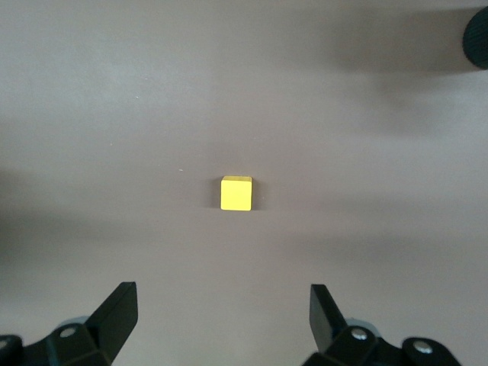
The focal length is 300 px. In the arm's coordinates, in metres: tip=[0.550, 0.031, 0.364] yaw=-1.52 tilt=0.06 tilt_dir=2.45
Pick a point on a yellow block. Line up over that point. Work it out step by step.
Yellow block: at (236, 194)
Going straight down, the gripper lands at: (244, 190)
Error right in the image ≈ -0.013 m
Error up in the image ≈ -0.006 m
Image right, in the arm's axes = (cos(yaw), sin(yaw)) = (cos(-1.52), sin(-1.52)) = (0.051, -0.999)
Image up, in the arm's axes = (-sin(yaw), cos(yaw)) = (0.999, 0.051)
Move = error right × image right + error up × image up = -0.013 × (0.051, -0.999) + (-0.006) × (0.999, 0.051) = (-0.007, 0.013) m
New position = tip + move = (0.550, 0.031) + (-0.007, 0.013) = (0.543, 0.044) m
Length of the move = √((-0.007)² + 0.013²) = 0.015 m
Lined up before the move (within 0.02 m)? 0.015 < 0.02, so yes
